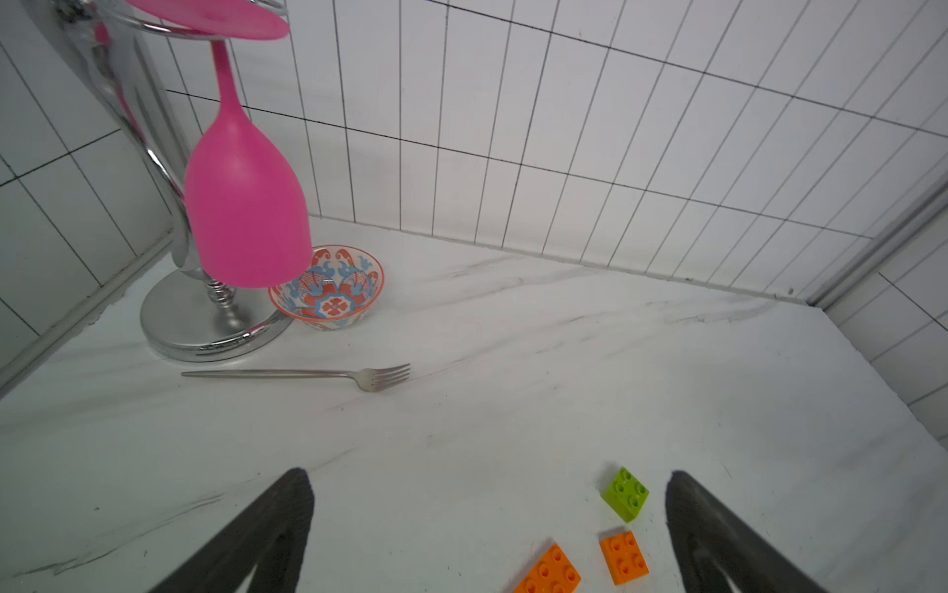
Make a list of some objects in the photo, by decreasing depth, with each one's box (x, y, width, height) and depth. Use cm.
1. patterned bowl: [269, 245, 116, 85], 42.1 cm
2. silver fork: [181, 364, 229, 28], 36.4 cm
3. metal glass holder stand: [21, 0, 271, 362], 35.9 cm
4. green toy brick: [601, 467, 48, 56], 32.1 cm
5. orange toy brick: [600, 532, 49, 54], 29.3 cm
6. pink wine glass: [131, 0, 181, 288], 24.5 cm

